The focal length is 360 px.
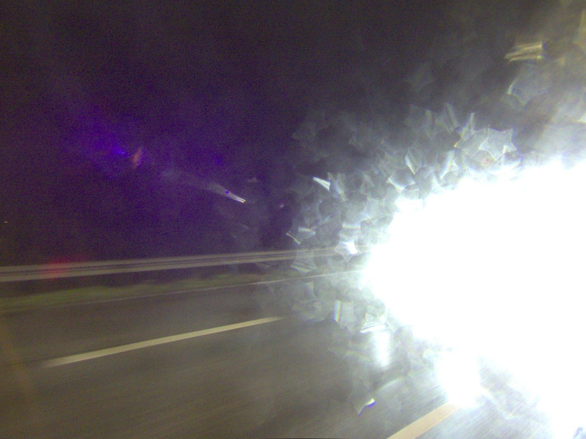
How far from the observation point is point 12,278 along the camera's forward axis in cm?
756

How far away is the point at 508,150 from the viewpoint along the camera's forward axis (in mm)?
35998

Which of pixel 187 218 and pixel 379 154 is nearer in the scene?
pixel 187 218

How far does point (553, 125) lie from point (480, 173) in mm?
26866

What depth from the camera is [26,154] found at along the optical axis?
1944cm

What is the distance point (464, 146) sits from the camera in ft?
83.8

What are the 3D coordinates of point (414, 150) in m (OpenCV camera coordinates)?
(8.32, -4.53, 24.50)

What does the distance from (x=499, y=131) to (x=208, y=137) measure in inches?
2324

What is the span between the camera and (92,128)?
29130 mm

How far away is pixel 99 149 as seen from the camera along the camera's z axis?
100ft

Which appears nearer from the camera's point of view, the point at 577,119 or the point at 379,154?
the point at 379,154

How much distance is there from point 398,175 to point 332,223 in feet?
22.2

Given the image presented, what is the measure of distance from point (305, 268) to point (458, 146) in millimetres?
17916

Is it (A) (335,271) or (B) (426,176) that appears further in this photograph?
(B) (426,176)

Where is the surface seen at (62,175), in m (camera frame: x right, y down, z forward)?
(-15.58, -2.84, 25.13)

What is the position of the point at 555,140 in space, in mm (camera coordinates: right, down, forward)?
(28461, -8260, 38372)

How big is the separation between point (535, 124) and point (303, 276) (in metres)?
43.5

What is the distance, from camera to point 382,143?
30691 mm

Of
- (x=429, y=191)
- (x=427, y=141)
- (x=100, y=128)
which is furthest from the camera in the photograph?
(x=100, y=128)

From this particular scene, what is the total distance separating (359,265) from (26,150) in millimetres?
22421

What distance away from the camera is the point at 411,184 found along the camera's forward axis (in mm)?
20787

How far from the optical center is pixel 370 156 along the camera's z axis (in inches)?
1058

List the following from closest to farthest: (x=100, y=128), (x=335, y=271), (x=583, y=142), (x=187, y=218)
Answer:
1. (x=335, y=271)
2. (x=187, y=218)
3. (x=100, y=128)
4. (x=583, y=142)
